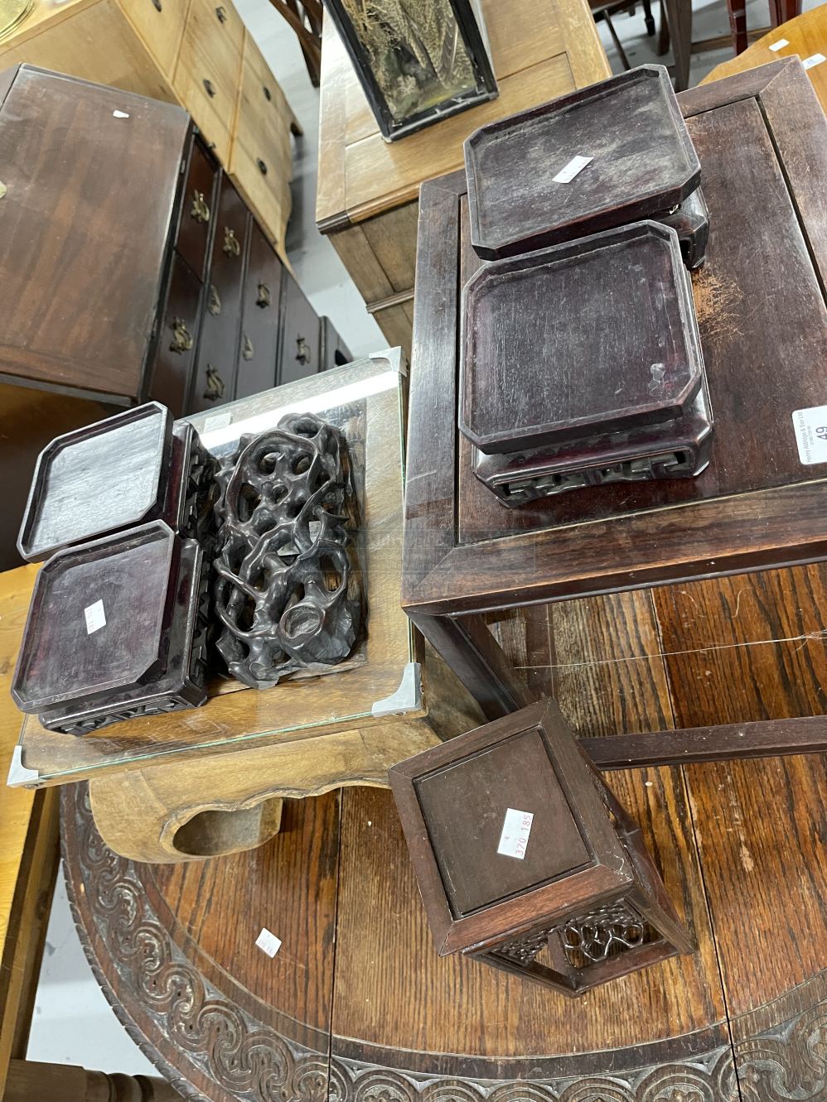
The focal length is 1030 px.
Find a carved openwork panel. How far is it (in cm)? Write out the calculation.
Position in the image: (287, 553)
Endpoints: (276, 683), (293, 415)
Size in pixels = √((293 - 276)² + (683 - 415)²) = 269 px
True size ≈ 27.8 cm
Depth = focal length · true size / size in pixels = 1030 · 27.8 / 269 = 106.4 cm
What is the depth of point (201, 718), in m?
1.055
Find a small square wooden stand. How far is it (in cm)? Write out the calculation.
Position in the image: (533, 856)
Endpoints: (433, 748), (634, 969)
Size in pixels = √((634 - 433)² + (969 - 748)²) = 299 px
True size ≈ 27.6 cm
Depth = focal length · true size / size in pixels = 1030 · 27.6 / 299 = 95.1 cm
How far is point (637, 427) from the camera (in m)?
0.806
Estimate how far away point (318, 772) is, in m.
1.146
